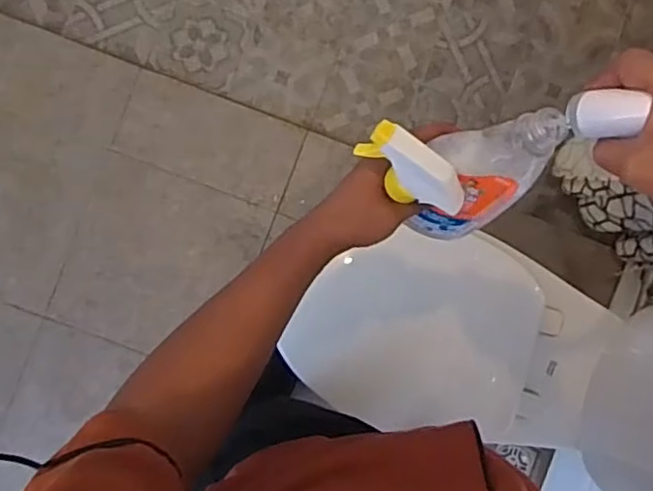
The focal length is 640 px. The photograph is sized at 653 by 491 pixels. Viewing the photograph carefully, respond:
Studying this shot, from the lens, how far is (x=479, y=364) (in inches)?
39.52

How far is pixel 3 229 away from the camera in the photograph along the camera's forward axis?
54.54 inches

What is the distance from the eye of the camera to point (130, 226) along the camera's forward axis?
141.4cm

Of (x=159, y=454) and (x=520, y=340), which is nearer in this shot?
(x=159, y=454)

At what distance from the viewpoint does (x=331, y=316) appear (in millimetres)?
1019

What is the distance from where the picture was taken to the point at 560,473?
4.483 ft

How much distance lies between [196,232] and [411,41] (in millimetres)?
647

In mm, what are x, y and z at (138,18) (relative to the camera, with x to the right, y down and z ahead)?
(-422, -509, 1434)

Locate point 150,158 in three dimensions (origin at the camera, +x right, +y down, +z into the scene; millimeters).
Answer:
(-390, -193, 1412)

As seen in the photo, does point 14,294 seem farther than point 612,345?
Yes

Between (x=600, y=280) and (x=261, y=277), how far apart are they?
1.151 m

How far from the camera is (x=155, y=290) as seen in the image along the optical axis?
4.615ft

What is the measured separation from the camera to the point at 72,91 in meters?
1.407

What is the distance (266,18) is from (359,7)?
21.4 cm

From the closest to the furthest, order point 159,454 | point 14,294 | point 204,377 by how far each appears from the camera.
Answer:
point 159,454 < point 204,377 < point 14,294

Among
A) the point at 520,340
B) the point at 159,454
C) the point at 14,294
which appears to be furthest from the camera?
the point at 14,294

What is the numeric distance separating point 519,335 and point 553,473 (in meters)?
0.573

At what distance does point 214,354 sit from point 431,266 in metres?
0.595

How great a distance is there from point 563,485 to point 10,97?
1449 mm

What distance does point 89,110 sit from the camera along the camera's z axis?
140.8cm

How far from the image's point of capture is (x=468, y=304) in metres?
1.005

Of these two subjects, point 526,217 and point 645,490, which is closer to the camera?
point 645,490

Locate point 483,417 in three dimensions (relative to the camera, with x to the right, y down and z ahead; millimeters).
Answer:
(247, 270, 1005)
